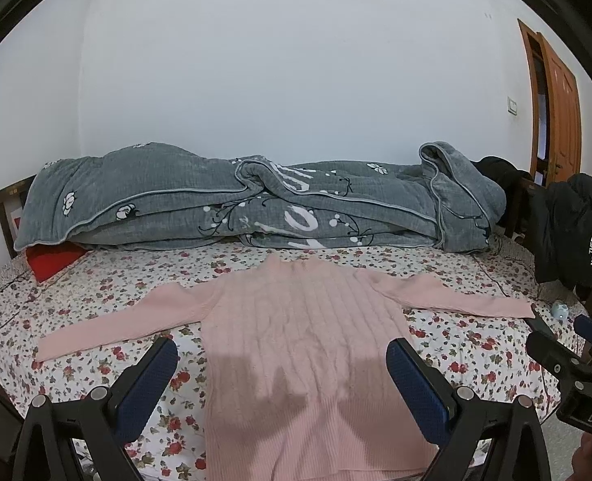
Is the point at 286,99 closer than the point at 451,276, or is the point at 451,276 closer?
the point at 451,276

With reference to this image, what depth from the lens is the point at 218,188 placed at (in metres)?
0.70

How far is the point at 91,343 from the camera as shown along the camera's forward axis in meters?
0.32

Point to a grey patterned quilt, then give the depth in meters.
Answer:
(245,201), 0.703 meters

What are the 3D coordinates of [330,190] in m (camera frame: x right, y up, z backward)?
(0.105, 0.155, -0.753)

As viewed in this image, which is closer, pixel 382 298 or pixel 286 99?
pixel 382 298

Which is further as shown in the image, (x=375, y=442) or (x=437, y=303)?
(x=437, y=303)

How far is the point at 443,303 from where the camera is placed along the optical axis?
451 mm

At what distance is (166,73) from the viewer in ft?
2.59

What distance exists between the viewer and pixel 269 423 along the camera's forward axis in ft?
0.83

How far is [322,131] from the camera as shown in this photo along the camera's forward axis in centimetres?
94.3

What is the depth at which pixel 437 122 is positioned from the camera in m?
0.93

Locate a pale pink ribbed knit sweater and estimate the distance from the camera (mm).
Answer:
(307, 344), 364 mm

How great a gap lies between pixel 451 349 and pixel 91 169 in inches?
43.85

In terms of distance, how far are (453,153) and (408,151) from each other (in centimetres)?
25.4

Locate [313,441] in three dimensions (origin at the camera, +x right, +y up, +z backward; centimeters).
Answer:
(2.6, -24.4, -23.5)

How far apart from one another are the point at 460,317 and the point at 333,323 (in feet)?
0.90

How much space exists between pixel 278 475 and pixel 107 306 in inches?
19.16

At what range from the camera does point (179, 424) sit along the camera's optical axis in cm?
24.0
